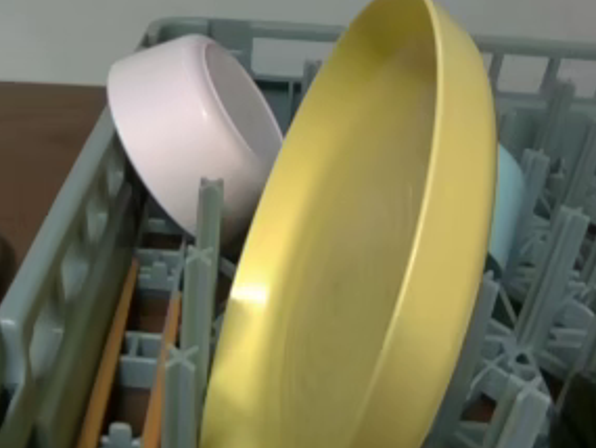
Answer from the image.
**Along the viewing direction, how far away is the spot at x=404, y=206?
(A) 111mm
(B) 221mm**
(B)

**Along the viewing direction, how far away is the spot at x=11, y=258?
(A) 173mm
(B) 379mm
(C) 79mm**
(B)

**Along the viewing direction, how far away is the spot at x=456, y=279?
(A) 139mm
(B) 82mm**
(A)

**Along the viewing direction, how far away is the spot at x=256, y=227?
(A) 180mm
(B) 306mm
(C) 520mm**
(B)

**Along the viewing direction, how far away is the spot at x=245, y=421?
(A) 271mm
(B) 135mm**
(A)

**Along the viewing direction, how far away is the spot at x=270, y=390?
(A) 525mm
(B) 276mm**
(B)

